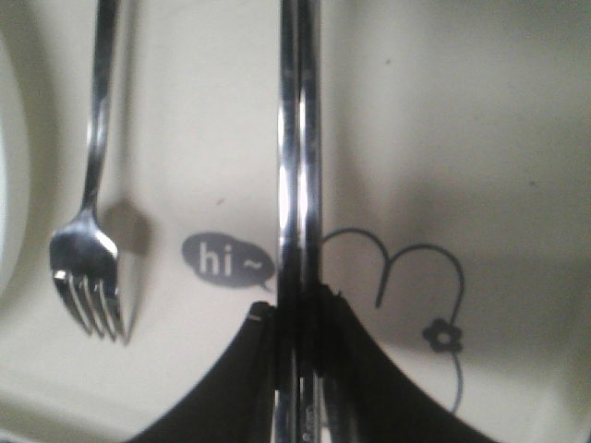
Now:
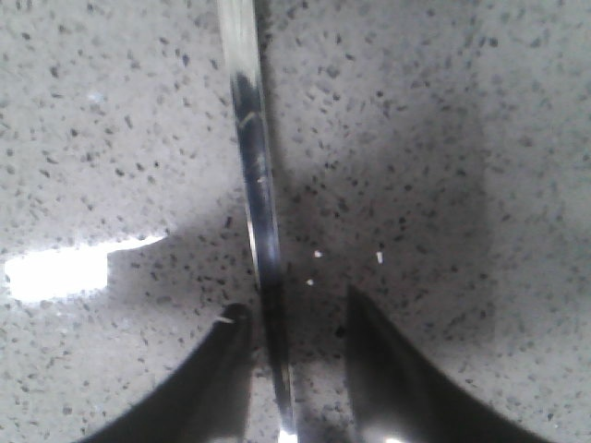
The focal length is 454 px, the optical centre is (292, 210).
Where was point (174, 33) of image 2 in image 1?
out of view
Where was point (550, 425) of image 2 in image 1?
out of view
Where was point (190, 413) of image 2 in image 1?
on the gripper
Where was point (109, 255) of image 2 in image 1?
out of view
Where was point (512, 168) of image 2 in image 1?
out of view
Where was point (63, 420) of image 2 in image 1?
out of view
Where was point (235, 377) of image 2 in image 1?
on the gripper
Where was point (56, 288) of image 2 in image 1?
out of view
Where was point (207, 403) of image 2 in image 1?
on the gripper
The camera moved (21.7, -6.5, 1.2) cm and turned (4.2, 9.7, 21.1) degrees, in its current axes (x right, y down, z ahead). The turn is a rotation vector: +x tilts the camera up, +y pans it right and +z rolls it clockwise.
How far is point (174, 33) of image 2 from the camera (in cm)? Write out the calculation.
In image 1: out of view, so can't triangulate
Estimated depth ≈ 11.4 cm
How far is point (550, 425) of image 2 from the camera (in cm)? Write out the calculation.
In image 1: out of view, so can't triangulate
Estimated depth ≈ 14.1 cm
